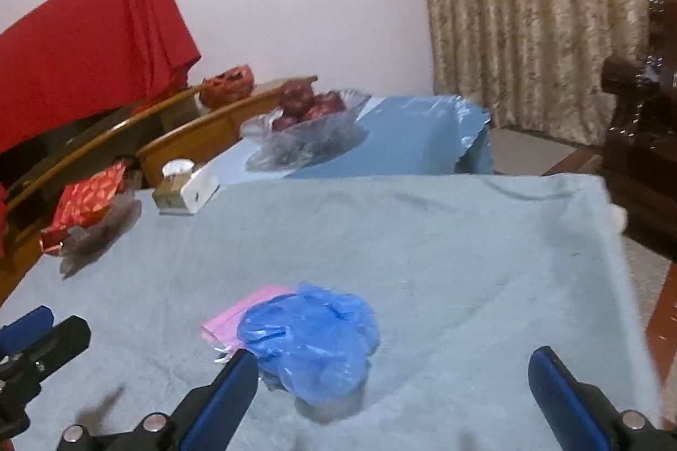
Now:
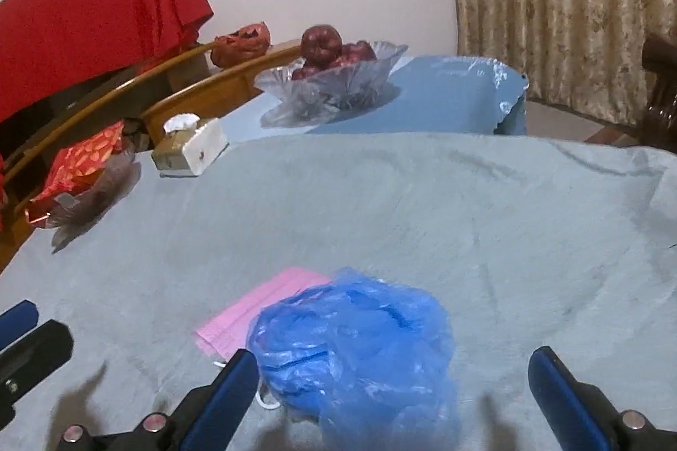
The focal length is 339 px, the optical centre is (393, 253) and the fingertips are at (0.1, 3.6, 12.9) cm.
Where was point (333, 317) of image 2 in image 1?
[291, 309]
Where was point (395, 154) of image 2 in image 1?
[352, 195]
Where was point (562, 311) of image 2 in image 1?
[468, 309]
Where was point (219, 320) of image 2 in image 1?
[216, 320]
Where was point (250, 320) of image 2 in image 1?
[239, 317]
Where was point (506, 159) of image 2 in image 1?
[440, 194]
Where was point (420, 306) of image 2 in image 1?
[351, 305]
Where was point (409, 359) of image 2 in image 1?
[339, 336]
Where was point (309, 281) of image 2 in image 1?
[280, 291]
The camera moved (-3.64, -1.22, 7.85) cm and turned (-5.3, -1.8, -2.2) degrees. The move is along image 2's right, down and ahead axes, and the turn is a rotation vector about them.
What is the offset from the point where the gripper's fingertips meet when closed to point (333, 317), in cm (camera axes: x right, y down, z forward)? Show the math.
Same point in image 1: (291, 309)
Lens distortion: small
With the camera's turn undone = (291, 309) rotated by (5.3, 1.8, 2.2) degrees = (302, 273)
Parallax in y = 273 − 317 = -44 px
Pixels from centre = 273 − 253 = 20 px
Depth = (focal length × move down − pixels from centre × move ahead) ÷ parallax = (339 × (-1.22) − 20 × 7.85) ÷ (-44) = (-413.58 − 157) ÷ (-44) = -570.58 ÷ (-44) = 13.0 cm
Right of the camera = (x − centre x) × depth ÷ focal length = (333 − 393) × 13.0 ÷ 339 = -2.3 cm
Down from the camera = (y − centre y) × depth ÷ focal length = (317 − 253) × 13.0 ÷ 339 = 2.5 cm
Offset = (right, down, depth) − fingertips = (-2.3, 2.5, 13.0) − (0.1, 3.6, 12.9) = (-2.4, -1.1, 0.1) cm
Between the fingers? maybe
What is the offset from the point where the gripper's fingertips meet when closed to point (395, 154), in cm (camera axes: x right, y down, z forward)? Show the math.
Same point in image 1: (352, 195)
Lens distortion: small
With the camera's turn undone = (352, 195) rotated by (5.3, 1.8, 2.2) degrees = (365, 161)
Parallax in x = 365 − 395 = -30 px
Pixels from centre = 365 − 393 = -28 px
Depth = (focal length × move right − pixels from centre × move ahead) ÷ parallax = (339 × (-3.64) − (-28) × 7.85) ÷ (-30) = (-1233.96 − (-219.8)) ÷ (-30) = -1014.16 ÷ (-30) = 33.8 cm
Right of the camera ≈ 0.2 cm
Down from the camera ≈ -10.2 cm
Offset = (right, down, depth) − fingertips = (0.2, -10.2, 33.8) − (0.1, 3.6, 12.9) = (0.1, -13.8, 20.9) cm
Between the fingers? no
